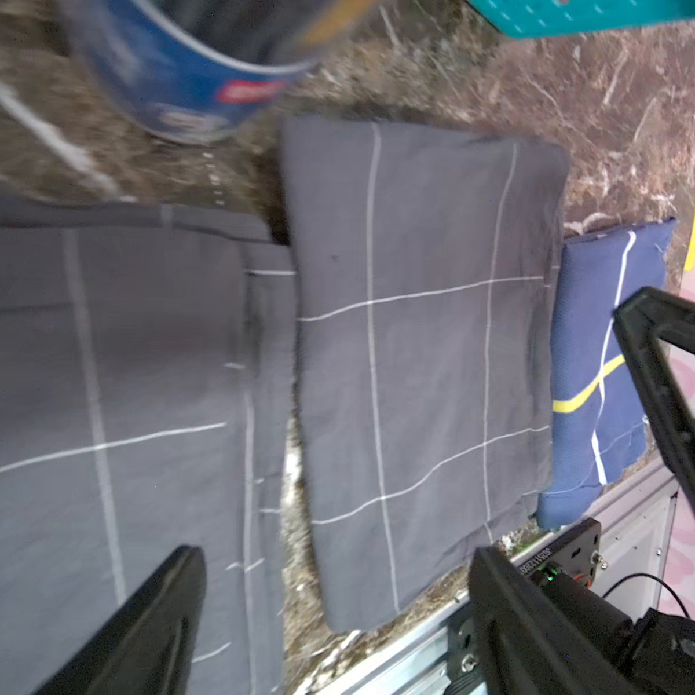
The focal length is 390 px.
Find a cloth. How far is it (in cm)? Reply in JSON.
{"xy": [424, 213], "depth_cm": 20.0}
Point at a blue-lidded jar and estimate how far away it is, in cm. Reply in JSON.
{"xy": [196, 99], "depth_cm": 10.6}
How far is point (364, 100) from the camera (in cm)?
17.8
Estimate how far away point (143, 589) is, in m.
0.076
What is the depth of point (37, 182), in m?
0.123
